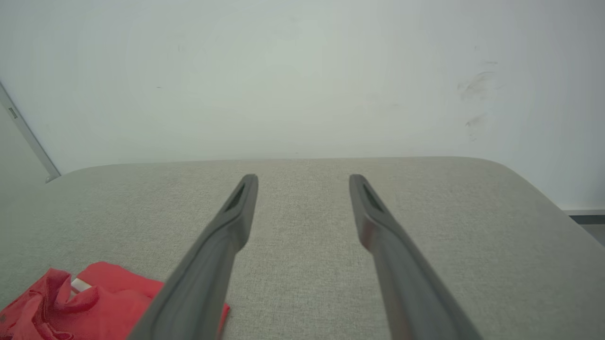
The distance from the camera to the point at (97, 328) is 21.0cm.
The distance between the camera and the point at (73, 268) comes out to 29.7cm.
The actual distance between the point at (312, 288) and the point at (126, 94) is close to 78.3cm.
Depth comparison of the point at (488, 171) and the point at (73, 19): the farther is the point at (73, 19).
